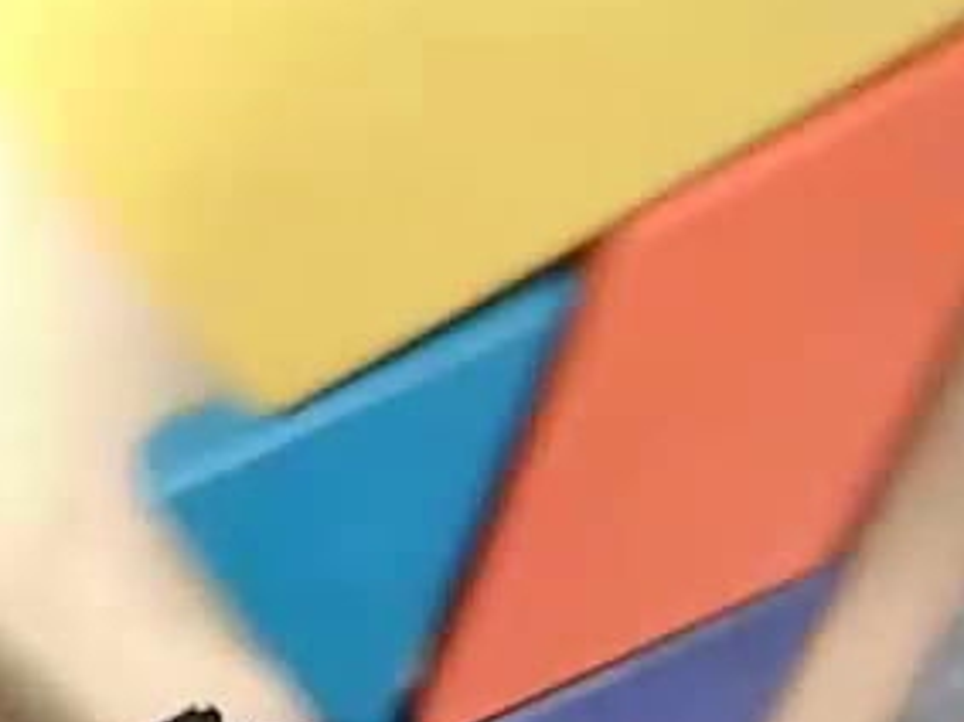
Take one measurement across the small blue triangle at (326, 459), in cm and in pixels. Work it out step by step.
Physical size ≈ 2.3 cm
Endpoints: (204, 408), (480, 525)
Size in pixels = √((480 − 204)² + (525 − 408)²) = 300 px
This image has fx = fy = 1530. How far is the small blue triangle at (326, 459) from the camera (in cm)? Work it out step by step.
Depth = focal length × physical size ÷ size in pixels = 1530 × 2.3 ÷ 300 = 11.7 cm
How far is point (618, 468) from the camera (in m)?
0.114
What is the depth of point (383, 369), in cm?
10.9
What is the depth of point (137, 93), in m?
0.095
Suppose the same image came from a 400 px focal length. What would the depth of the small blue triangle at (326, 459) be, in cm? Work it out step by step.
Depth = focal length × physical size ÷ size in pixels = 400 × 2.3 ÷ 300 = 3.1 cm
